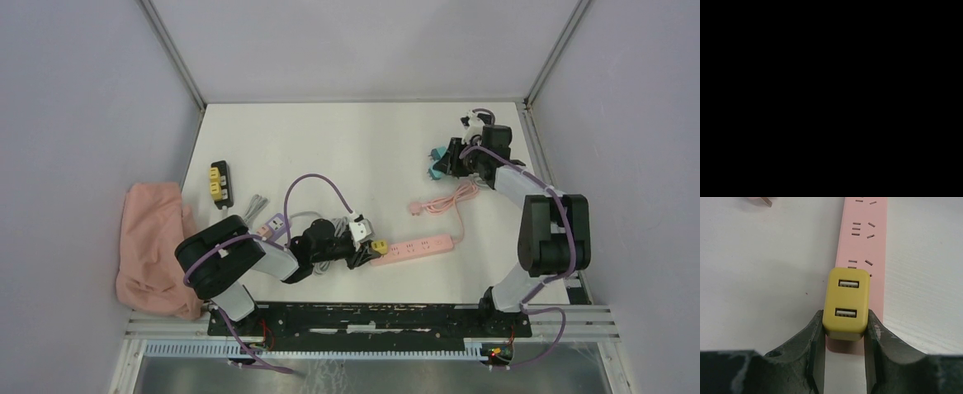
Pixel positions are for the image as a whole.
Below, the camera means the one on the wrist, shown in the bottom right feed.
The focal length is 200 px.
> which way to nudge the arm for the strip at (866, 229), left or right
Right.
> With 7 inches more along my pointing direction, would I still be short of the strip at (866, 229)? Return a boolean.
False
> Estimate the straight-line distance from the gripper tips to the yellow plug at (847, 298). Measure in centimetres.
3.7 centimetres.
